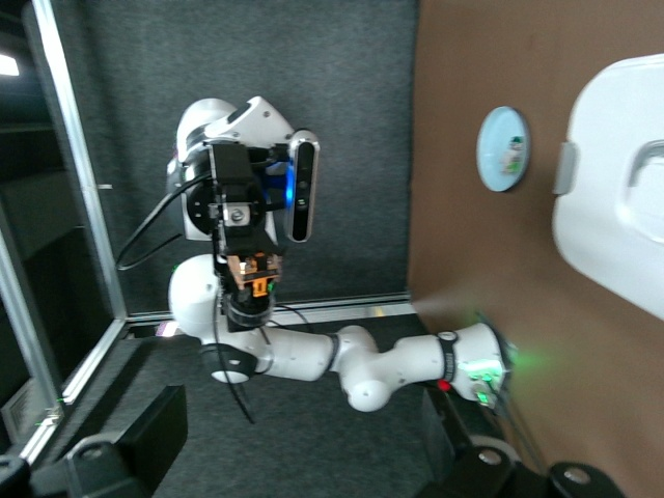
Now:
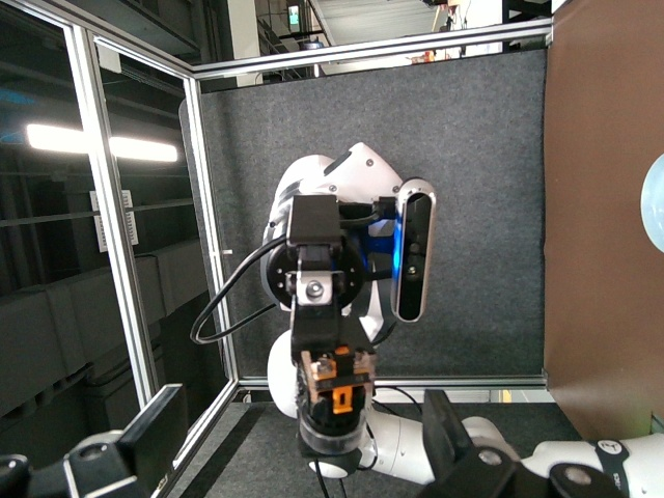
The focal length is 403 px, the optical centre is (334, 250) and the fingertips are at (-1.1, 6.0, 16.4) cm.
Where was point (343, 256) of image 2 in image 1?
[252, 192]
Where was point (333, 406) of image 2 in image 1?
[253, 292]
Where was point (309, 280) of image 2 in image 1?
[233, 209]
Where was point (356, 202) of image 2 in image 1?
[255, 147]
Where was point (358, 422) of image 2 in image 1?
[268, 306]
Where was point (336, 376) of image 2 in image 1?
[256, 271]
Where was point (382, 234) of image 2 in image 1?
[276, 174]
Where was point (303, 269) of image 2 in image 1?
[227, 201]
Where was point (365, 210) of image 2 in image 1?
[263, 153]
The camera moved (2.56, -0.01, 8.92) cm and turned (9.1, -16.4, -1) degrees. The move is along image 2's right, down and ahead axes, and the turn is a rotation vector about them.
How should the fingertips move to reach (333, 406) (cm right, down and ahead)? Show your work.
In image 1: (253, 292)
Lens distortion: small
Corrected for the turn = (253, 292) rotated by (-9.1, 16.4, 1) degrees = (368, 357)
Parallax in y = 357 - 406 = -49 px
Pixels from centre = 357 - 250 = 107 px
Depth = (focal length * move down - pixels from centre * move ahead) / parallax = (403 * (-0.01) - 107 * 8.92) / (-49) = (-4.03 - 954.44) / (-49) = -958.47 / (-49) = 19.6 cm
Right of the camera = (x - centre x) * depth / focal length = (333 - 334) * 19.6 / 403 = 0.0 cm
Down from the camera = (y - centre y) * depth / focal length = (406 - 250) * 19.6 / 403 = 7.6 cm
From the fingertips = (right, down, depth) - fingertips = (0.0, 7.6, 19.6) - (-1.1, 6.0, 16.4) = (1.1, 1.6, 3.2) cm
Would the fingertips close on that exact spot? no
